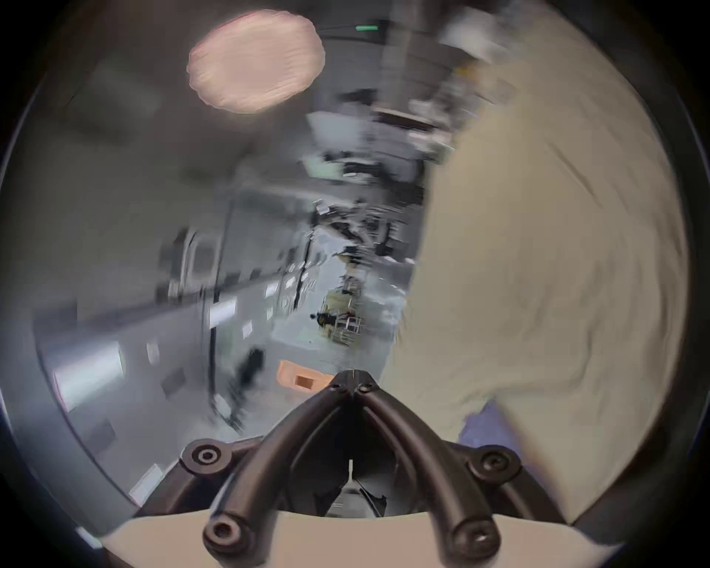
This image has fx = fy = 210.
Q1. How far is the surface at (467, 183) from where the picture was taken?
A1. 0.683m

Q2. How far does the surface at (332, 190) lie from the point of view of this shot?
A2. 5.729m

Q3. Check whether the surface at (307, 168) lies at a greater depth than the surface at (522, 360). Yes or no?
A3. yes

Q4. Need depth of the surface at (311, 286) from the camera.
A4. 7.380m

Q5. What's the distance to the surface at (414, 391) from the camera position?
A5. 0.764m

